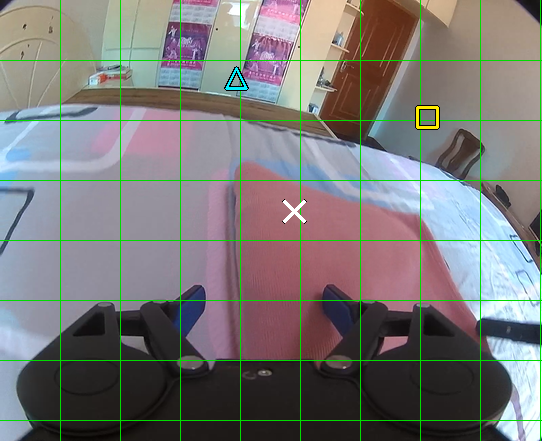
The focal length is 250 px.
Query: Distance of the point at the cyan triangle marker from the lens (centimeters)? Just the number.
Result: 205.4
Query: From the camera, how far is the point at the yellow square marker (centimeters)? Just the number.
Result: 229.0
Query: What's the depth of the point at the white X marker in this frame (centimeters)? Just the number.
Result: 22.5
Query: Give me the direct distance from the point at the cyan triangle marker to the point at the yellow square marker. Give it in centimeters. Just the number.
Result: 219.5
